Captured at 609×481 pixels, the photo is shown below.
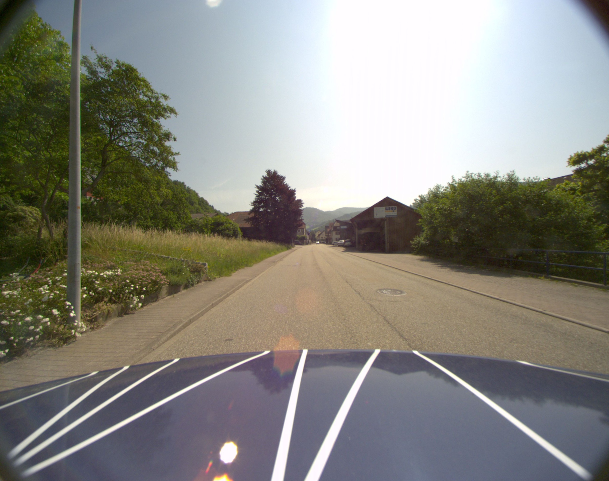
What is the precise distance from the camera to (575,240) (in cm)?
1012

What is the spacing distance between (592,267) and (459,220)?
597 centimetres

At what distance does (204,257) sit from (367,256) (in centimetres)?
1558

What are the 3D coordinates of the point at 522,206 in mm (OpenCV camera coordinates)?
(11212, -1870, 11078)

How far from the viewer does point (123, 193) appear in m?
10.2

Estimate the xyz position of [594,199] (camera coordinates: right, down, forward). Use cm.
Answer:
(2484, -376, 1837)

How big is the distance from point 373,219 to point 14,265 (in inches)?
1227

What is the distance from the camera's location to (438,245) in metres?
21.1

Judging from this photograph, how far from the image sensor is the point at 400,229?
29.8 m

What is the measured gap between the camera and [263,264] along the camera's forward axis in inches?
581

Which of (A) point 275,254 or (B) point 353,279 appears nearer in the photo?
(B) point 353,279

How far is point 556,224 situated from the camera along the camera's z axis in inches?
380

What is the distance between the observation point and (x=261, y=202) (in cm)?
3846

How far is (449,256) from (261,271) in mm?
15319

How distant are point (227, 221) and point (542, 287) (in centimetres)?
4064

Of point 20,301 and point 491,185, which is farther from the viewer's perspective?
point 491,185

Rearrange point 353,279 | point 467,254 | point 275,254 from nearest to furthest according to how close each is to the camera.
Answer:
point 353,279
point 467,254
point 275,254

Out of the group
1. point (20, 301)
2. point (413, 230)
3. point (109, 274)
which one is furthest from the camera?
point (413, 230)

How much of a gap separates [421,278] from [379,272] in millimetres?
2166

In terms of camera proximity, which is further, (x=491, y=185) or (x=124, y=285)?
(x=491, y=185)

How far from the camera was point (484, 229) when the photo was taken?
11.2 metres

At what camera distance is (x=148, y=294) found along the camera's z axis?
4.88m

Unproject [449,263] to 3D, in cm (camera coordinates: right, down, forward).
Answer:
(1038, 146, 1542)
